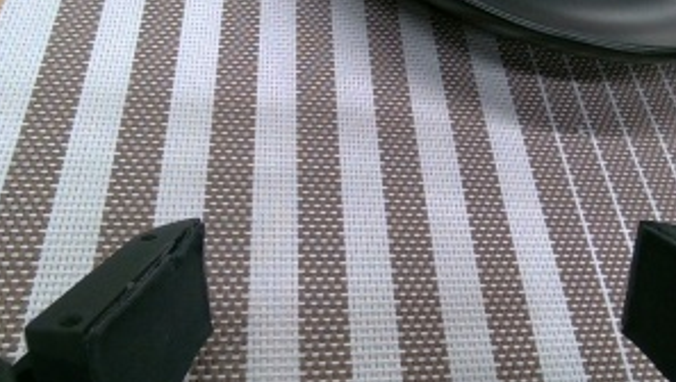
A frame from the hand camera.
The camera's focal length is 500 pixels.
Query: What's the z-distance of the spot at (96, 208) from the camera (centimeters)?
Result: Approximately 11.9cm.
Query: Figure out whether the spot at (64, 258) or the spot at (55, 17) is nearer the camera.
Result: The spot at (64, 258).
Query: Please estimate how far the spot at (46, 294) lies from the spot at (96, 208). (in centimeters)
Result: Approximately 2.2cm.
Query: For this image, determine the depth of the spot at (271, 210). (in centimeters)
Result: Approximately 12.4cm.
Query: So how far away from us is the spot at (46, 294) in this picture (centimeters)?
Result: Approximately 10.8cm.
